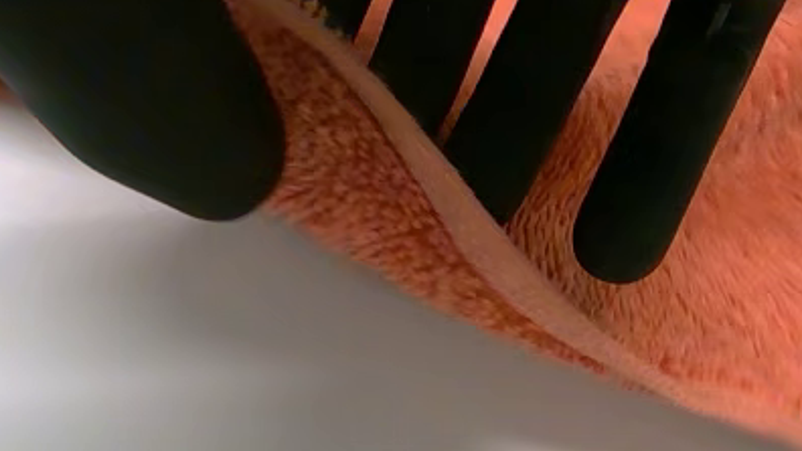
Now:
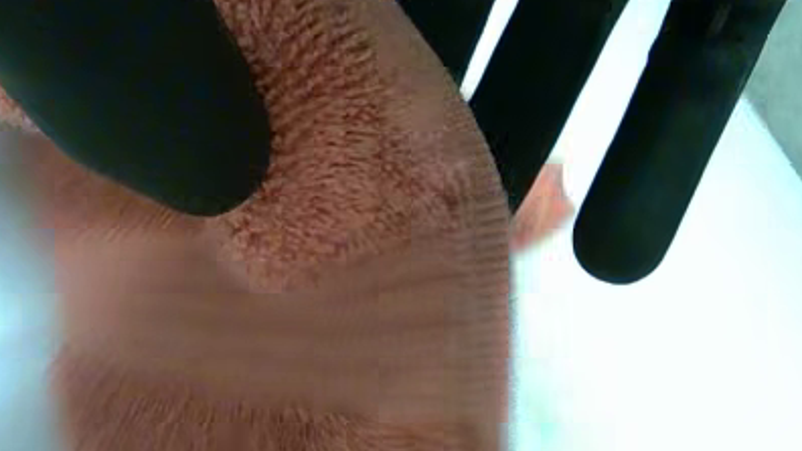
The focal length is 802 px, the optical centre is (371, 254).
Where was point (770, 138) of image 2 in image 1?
out of view
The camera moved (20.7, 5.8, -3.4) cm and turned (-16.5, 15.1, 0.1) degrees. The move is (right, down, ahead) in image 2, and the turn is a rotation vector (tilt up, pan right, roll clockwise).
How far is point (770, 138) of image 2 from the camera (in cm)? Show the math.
In image 1: out of view, so can't triangulate
Depth by eye ≈ 57.0 cm
